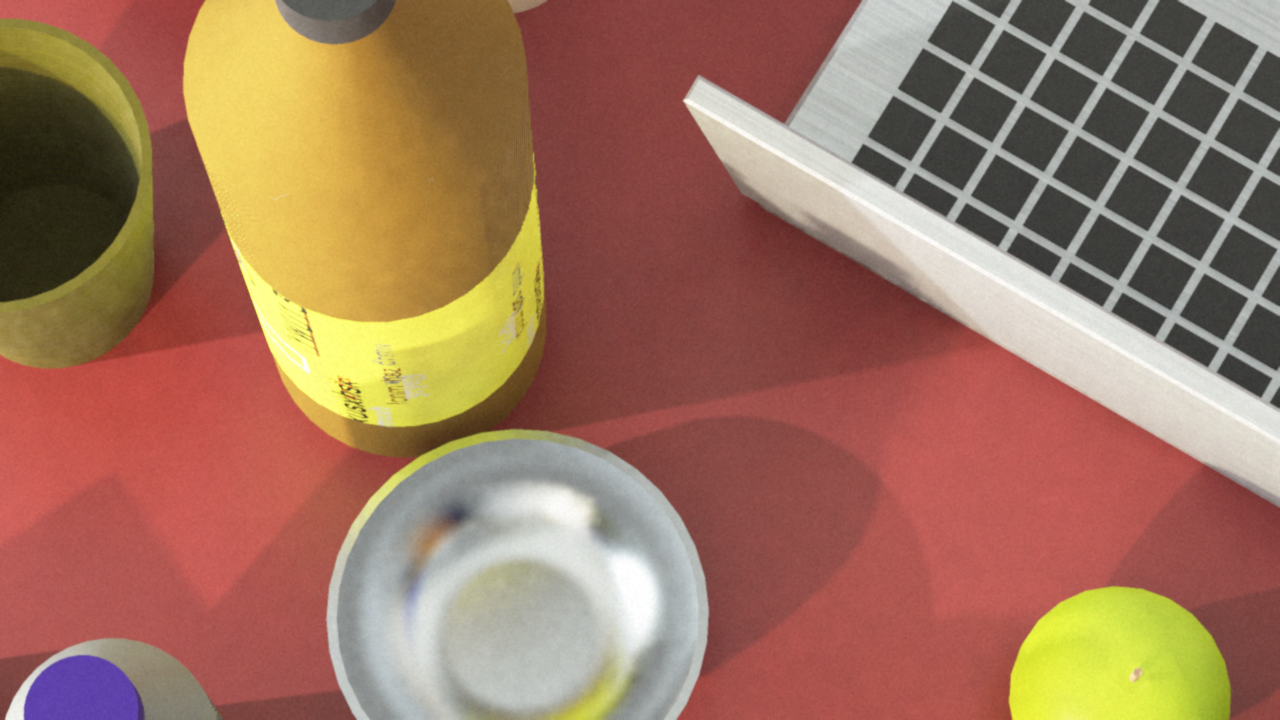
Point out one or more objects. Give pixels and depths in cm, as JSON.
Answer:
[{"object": "bowl", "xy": [517, 589], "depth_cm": 111.8}]

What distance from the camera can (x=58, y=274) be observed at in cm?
114.4

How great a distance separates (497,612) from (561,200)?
13.7 cm

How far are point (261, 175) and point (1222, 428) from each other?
0.901ft

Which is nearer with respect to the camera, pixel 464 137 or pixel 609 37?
pixel 464 137

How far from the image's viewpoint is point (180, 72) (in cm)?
116.7

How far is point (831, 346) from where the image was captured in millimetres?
1143

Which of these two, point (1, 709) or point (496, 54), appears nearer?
point (496, 54)

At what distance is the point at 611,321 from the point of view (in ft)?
3.757

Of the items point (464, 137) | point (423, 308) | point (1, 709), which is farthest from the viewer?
point (1, 709)

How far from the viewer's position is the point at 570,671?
3.645 ft

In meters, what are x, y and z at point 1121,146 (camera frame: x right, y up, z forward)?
(0.154, 0.068, 1.147)

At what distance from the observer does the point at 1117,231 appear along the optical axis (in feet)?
3.740

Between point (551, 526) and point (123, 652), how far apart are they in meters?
0.181

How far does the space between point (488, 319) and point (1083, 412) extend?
0.714 feet

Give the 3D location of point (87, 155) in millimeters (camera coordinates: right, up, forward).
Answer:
(-173, 64, 1125)

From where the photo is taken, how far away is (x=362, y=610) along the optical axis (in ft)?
3.613

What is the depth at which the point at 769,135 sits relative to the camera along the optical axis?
95.3cm
